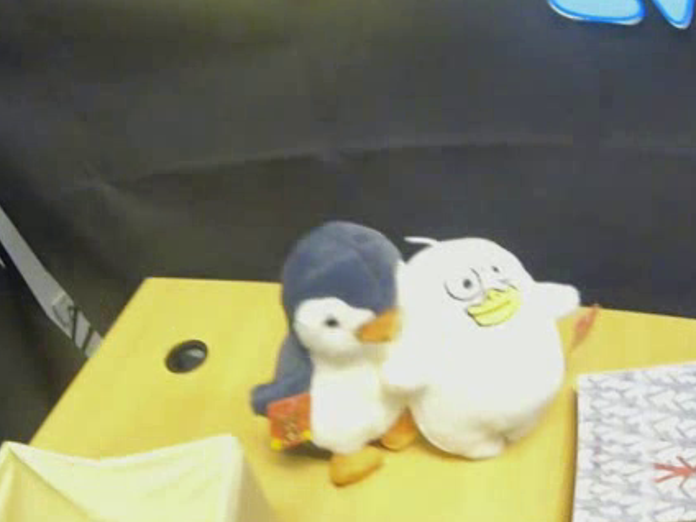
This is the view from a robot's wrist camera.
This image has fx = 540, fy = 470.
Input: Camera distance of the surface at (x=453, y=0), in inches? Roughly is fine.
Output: 22 in.
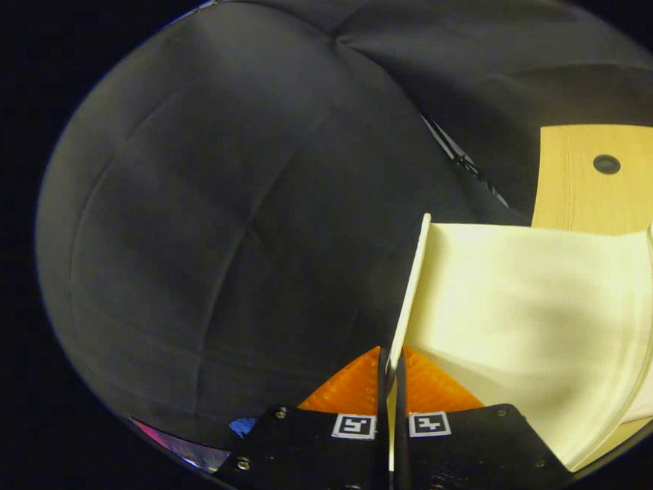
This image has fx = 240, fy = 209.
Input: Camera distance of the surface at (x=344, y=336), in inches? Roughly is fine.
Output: 24 in.
